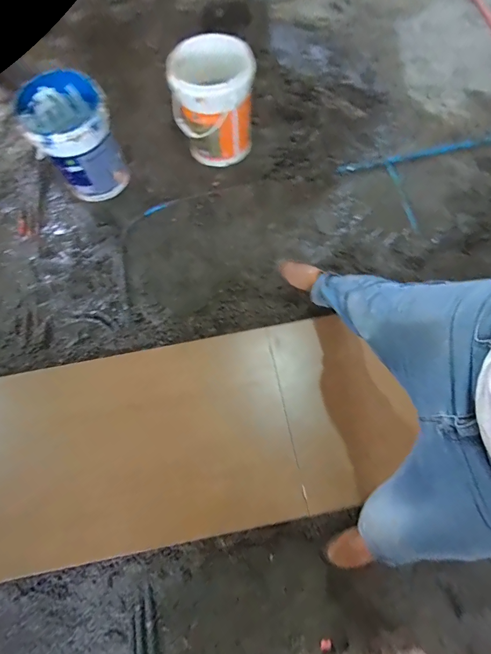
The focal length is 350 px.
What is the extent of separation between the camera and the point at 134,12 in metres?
1.841

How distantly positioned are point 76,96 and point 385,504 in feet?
5.393

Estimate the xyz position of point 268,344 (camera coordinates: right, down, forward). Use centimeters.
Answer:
(8.1, 6.1, 120.5)

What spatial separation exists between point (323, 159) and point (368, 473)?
1298mm

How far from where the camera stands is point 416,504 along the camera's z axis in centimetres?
58.4

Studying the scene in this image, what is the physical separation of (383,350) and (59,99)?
4.743ft

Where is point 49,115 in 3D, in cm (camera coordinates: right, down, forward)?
(-73.6, -79.4, 130.5)

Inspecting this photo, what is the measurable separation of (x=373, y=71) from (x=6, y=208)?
1.765m

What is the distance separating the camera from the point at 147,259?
54.88 inches

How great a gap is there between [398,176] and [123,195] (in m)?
1.186

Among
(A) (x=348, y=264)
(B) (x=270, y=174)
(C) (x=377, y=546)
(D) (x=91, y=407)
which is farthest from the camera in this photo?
(B) (x=270, y=174)

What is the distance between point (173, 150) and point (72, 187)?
0.502 metres

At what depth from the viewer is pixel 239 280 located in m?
1.378

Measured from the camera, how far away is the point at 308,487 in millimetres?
1016

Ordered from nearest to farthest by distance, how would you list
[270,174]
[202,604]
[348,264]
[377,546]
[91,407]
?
1. [377,546]
2. [202,604]
3. [91,407]
4. [348,264]
5. [270,174]

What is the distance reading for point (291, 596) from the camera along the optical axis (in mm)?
1003

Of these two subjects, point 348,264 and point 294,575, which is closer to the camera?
point 294,575

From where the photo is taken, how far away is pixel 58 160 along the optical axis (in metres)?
1.327

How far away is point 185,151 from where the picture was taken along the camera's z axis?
1.688 metres

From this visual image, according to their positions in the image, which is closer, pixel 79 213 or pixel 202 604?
pixel 202 604

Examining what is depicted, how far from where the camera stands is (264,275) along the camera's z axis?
135.9 cm

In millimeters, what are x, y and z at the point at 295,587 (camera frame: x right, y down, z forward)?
(144, 758, 1010)

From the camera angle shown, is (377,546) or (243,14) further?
(243,14)
